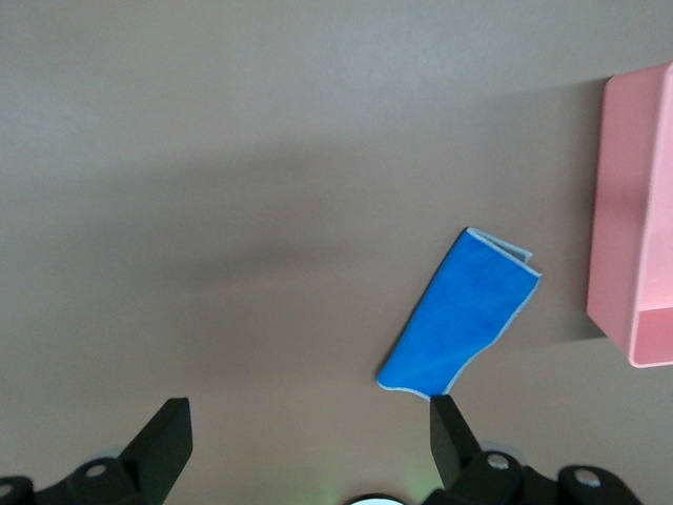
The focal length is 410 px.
need to line the fingers up with the blue cloth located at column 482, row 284, which way, left or right?
right
With 5 inches more along my pointing direction, would I still be short of the pink bin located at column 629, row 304?
Yes
How far must you still advance to be level with the blue cloth in inches? Leave out the unit.
13.9
In this picture, the pink bin is left of the gripper or right?
right
